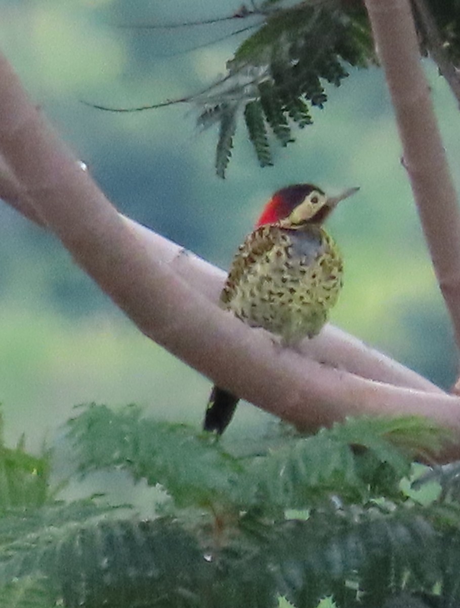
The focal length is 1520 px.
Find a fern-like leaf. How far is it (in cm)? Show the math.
Position in the image: (154, 454)
Endpoints: (70, 423), (234, 482)
Size in the image = √((234 − 70)² + (482 − 423)²) = 174 px
Physical size ≈ 12.0 cm
Depth = focal length × physical size ÷ size in the image = 1520 × 12.0 ÷ 174 = 104.8 cm
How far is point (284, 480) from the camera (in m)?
1.055
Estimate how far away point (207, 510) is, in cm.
111.0
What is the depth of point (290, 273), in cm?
148.8
